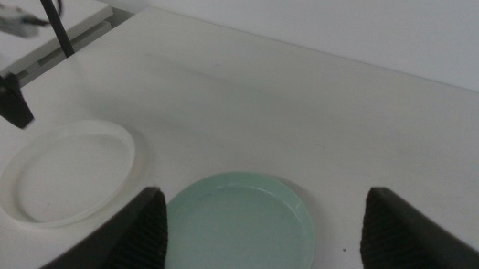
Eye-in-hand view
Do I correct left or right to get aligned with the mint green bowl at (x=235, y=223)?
left
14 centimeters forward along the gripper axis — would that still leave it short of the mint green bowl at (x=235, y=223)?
Yes
